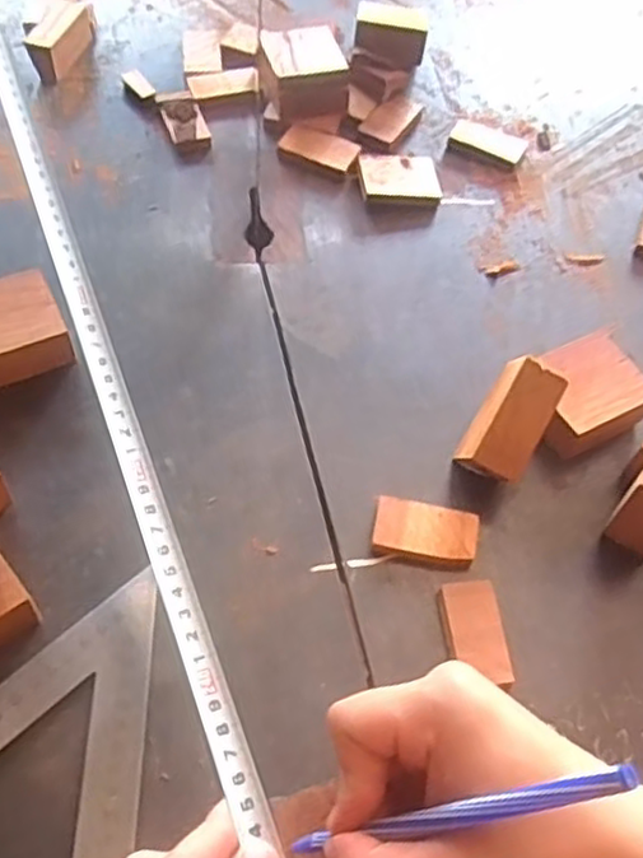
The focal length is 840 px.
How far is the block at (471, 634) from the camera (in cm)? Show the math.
Edge pixels: (480, 579), (505, 689)
Actual size ≈ 5.7 cm
Apparent size = √((505 - 480)² + (689 - 579)²) = 113 px
Depth = focal length × actual size / apparent size = 840 × 5.7 / 113 = 42.4 cm
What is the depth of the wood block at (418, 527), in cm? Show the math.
Edge pixels: (373, 524), (477, 545)
Actual size ≈ 5.7 cm
Apparent size = √((477 - 373)² + (545 - 524)²) = 106 px
Depth = focal length × actual size / apparent size = 840 × 5.7 / 106 = 45.2 cm
